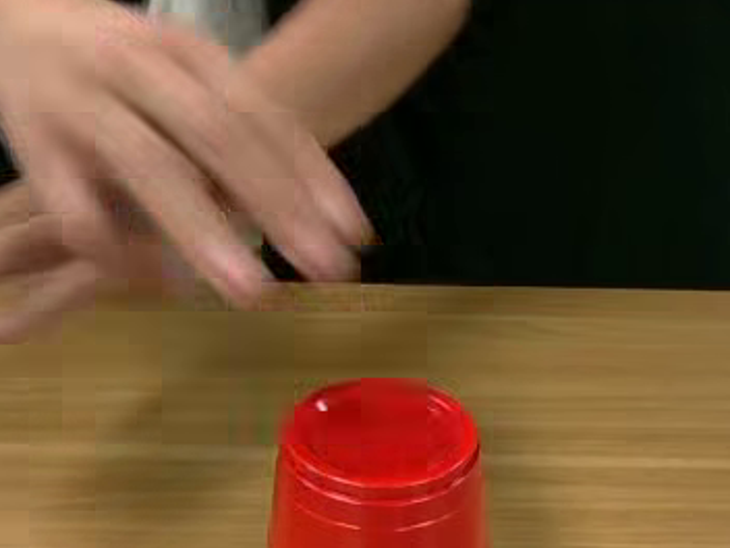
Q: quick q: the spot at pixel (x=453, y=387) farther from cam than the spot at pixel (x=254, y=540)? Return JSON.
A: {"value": true}
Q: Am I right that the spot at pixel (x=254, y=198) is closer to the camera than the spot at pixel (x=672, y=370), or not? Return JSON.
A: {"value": true}
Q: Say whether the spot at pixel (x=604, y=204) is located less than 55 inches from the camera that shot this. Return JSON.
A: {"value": true}
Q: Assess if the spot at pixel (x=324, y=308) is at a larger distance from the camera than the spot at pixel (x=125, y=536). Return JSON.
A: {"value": true}
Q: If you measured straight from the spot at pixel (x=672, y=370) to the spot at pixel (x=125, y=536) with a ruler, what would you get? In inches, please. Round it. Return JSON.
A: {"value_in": 14}
